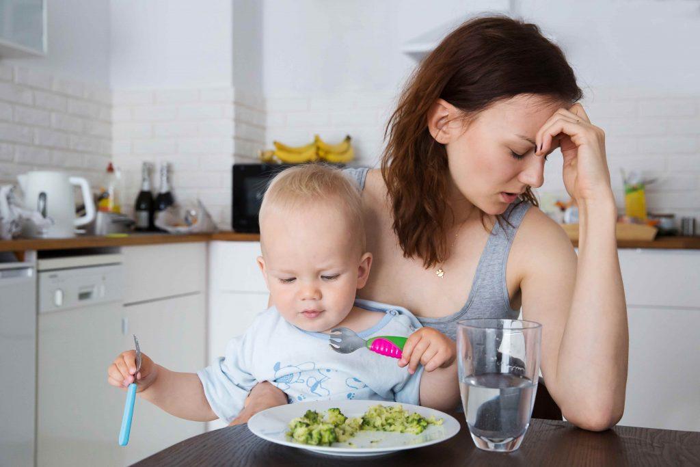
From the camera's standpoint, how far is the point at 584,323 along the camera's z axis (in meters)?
1.04

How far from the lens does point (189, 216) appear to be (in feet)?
11.4

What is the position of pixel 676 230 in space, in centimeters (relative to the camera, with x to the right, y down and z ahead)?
(147, -1, 332)

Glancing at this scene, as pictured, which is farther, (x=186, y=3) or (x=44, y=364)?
(x=186, y=3)

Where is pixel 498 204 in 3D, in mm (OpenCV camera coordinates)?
(255, -50, 1267)

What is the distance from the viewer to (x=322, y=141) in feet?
12.2

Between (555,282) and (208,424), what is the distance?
8.18 feet

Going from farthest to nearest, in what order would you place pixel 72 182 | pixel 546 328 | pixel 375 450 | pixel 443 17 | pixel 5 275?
pixel 443 17, pixel 72 182, pixel 5 275, pixel 546 328, pixel 375 450

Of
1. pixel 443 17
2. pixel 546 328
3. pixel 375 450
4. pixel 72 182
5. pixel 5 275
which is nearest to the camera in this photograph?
pixel 375 450

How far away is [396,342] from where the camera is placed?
3.32 feet

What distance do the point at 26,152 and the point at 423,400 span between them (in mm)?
2498

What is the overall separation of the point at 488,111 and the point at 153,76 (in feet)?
9.45

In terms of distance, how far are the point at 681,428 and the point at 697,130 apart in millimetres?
1355

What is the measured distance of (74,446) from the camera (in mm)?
2377

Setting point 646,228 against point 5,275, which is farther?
point 646,228

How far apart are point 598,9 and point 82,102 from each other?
249 cm

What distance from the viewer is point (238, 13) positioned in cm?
368

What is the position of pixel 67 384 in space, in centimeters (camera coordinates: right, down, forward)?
(-89, 48, 233)

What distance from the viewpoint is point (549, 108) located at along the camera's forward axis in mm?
1188

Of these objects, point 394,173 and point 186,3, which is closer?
point 394,173

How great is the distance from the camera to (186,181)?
3.69 meters

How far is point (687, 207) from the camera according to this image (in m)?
3.39

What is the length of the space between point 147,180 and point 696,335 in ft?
8.33
